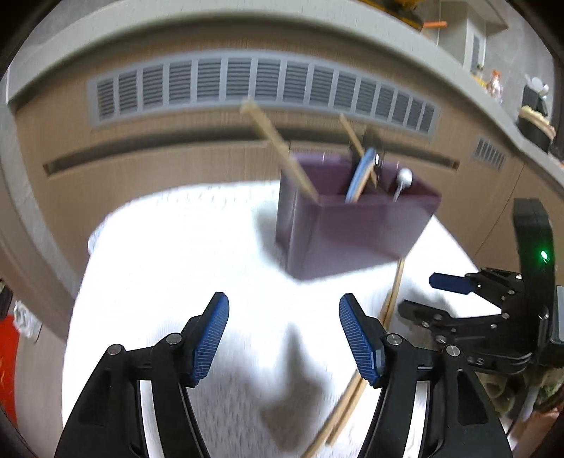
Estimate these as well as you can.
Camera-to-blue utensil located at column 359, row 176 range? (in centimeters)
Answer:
21.1
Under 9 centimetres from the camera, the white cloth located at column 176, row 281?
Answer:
no
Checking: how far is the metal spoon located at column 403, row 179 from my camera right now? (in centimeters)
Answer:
24.3
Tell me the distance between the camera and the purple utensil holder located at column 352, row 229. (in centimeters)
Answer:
18.6
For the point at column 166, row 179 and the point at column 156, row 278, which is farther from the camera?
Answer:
point at column 166, row 179
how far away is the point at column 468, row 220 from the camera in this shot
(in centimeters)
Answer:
55.5
